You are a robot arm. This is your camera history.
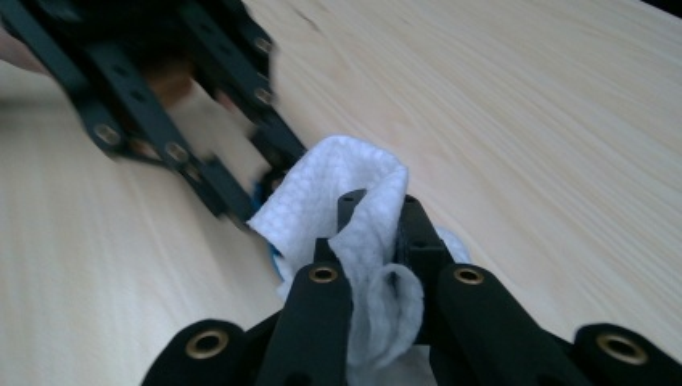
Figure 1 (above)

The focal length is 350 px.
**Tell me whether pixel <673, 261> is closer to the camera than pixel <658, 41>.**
Yep.

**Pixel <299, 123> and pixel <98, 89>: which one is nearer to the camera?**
Pixel <98, 89>.

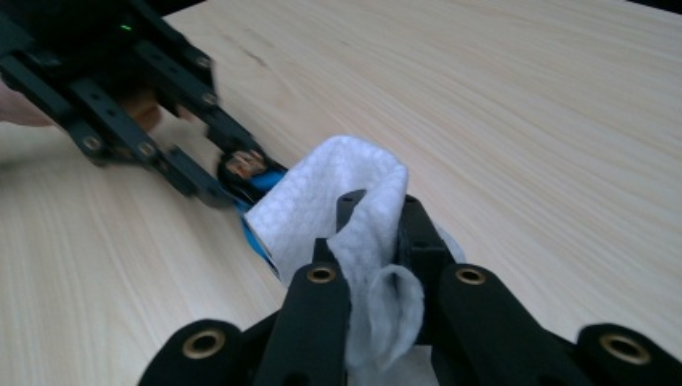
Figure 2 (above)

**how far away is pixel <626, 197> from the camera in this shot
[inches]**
About 8.3 inches.

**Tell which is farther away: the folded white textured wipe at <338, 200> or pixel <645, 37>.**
Pixel <645, 37>.

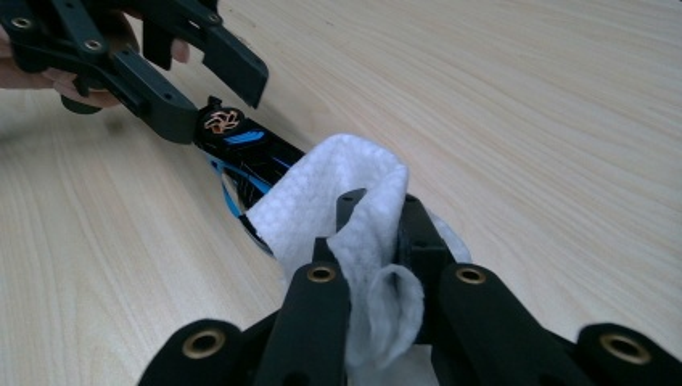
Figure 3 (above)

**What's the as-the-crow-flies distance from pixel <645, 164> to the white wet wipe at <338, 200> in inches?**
About 8.6 inches.

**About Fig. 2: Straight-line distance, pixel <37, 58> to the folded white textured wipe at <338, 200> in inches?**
About 6.3 inches.

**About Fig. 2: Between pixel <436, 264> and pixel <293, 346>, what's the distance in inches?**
About 1.5 inches.

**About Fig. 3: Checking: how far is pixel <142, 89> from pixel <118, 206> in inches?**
About 4.4 inches.

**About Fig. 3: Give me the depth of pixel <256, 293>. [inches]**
About 7.0 inches.

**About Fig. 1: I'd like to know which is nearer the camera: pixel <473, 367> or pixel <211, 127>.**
Pixel <473, 367>.

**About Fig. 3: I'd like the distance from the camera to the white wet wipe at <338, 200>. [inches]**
About 3.8 inches.

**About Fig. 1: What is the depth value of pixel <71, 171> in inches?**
About 8.3 inches.

